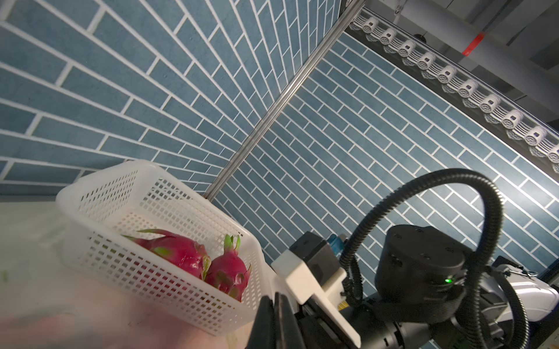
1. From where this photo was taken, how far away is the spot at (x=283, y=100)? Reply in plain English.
Roughly 0.772 m.
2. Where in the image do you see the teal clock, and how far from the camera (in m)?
This photo doesn't show any teal clock.
